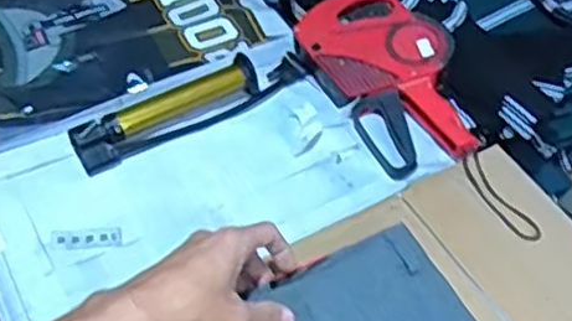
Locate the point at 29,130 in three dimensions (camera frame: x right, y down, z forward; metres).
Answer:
(-0.262, -0.031, 0.817)

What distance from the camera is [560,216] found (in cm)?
73.7

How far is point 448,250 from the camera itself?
0.719 meters

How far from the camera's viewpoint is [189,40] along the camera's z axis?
3.129 feet

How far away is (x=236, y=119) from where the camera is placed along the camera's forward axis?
0.816 metres

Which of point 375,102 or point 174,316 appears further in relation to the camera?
point 375,102

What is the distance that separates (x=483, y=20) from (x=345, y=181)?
40.2cm

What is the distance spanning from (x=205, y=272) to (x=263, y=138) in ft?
0.876

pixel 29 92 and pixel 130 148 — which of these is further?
pixel 29 92

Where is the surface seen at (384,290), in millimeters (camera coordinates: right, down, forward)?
(81, 107, 657)

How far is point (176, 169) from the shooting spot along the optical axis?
775 millimetres

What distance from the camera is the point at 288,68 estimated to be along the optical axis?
2.825 feet

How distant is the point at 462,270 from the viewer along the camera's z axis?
70.6 cm

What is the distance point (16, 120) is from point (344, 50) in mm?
351

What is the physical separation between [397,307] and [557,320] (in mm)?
154

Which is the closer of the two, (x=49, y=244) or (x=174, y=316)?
(x=174, y=316)

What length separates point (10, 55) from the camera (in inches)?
35.86

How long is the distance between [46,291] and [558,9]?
0.719m

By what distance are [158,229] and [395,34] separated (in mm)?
314

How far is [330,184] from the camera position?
782 millimetres

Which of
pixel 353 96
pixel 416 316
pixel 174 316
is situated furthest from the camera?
pixel 353 96

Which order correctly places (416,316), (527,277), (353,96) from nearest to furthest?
(416,316) < (527,277) < (353,96)

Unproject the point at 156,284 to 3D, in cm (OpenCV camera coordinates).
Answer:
(-8.7, 8.4, 54.5)
